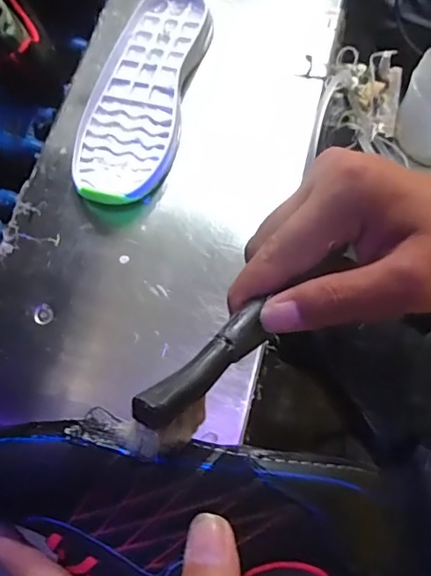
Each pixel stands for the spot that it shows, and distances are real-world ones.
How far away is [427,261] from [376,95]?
374mm

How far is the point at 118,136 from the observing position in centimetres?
46.5

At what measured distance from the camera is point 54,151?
1.565ft

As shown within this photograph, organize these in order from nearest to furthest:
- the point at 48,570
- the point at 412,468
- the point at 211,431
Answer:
the point at 48,570 → the point at 211,431 → the point at 412,468

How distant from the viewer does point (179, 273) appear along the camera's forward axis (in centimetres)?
41.1

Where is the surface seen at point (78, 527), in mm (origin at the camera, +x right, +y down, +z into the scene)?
(-55, 97, 198)

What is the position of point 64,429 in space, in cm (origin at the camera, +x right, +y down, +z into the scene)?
(-6.1, 5.7, 19.9)

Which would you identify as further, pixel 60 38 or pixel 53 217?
pixel 60 38

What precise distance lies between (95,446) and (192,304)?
0.209m

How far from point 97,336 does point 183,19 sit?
32.2 centimetres

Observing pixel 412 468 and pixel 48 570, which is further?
pixel 412 468

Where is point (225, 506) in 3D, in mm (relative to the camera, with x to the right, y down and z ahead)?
(4, 87, 196)

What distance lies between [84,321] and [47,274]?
0.056m

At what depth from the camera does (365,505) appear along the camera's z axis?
404 millimetres

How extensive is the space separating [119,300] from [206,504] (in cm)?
23.4

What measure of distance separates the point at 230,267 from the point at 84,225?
13.1 cm

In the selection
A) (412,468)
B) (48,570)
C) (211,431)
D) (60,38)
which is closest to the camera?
(48,570)

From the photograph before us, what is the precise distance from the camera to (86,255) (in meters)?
0.426

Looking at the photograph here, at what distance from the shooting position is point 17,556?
0.205 metres

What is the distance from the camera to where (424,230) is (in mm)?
212

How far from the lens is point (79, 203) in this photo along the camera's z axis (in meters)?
0.446

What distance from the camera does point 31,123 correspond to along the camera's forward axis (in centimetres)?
53.3
